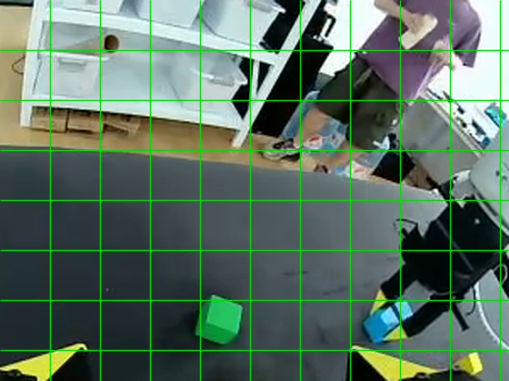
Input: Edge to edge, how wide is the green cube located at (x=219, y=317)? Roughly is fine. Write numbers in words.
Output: four centimetres
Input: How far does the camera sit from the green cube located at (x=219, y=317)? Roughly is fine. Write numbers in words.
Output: twenty-nine centimetres
